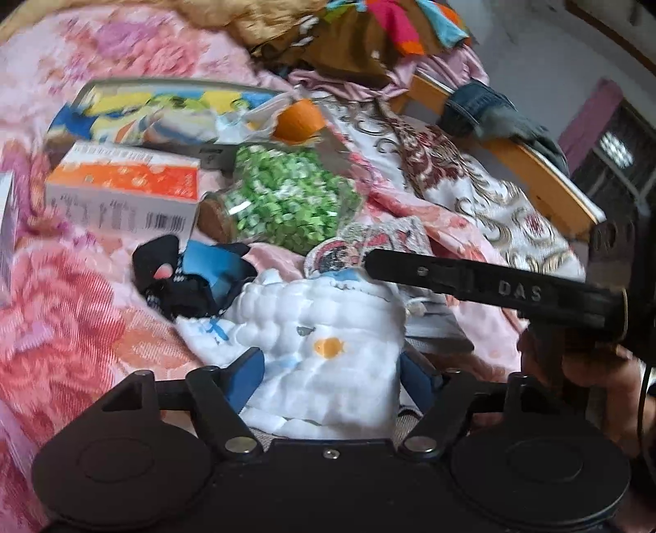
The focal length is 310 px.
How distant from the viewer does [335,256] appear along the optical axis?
240 millimetres

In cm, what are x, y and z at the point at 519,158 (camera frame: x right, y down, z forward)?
(35.8, -23.7, 47.0)

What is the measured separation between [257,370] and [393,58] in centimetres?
66.7

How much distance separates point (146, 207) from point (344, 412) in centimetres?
18.8

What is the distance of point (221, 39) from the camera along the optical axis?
0.488 m

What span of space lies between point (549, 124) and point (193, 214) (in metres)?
3.057

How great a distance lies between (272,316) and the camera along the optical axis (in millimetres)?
158

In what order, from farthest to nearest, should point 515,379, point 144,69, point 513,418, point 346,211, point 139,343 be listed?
1. point 144,69
2. point 346,211
3. point 139,343
4. point 515,379
5. point 513,418

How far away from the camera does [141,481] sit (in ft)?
0.134

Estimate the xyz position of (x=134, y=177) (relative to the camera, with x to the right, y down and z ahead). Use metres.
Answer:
(-0.147, -0.079, 0.184)

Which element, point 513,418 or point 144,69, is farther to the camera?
point 144,69

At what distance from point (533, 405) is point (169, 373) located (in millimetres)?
154

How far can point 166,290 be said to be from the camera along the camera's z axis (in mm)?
157

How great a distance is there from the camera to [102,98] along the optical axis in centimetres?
29.7

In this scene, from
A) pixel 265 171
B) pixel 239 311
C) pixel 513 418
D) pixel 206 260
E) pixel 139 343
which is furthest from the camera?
pixel 265 171

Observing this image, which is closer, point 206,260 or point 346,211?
point 206,260

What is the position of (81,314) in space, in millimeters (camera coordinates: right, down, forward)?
(-137, 17, 125)

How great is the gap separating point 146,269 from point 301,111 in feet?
0.743

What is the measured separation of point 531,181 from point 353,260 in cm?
46.6

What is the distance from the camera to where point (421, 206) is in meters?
0.391

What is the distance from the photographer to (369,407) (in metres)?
0.121

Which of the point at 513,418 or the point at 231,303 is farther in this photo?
the point at 231,303

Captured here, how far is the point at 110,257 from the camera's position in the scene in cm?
16.2
